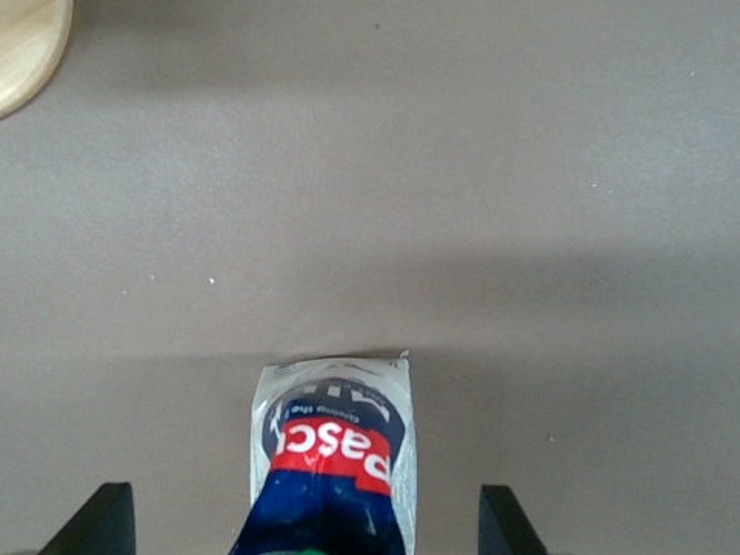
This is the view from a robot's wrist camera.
Depth of point <668, 551> minus depth of point <334, 552>? Roughly is fine.
Answer: 199mm
Give me the range from the camera to point <280, 66>. Roughly is fine.
Answer: 292mm
how about point <319, 435>, is it farther than 270mm from the camera
Answer yes or no.
Answer: no
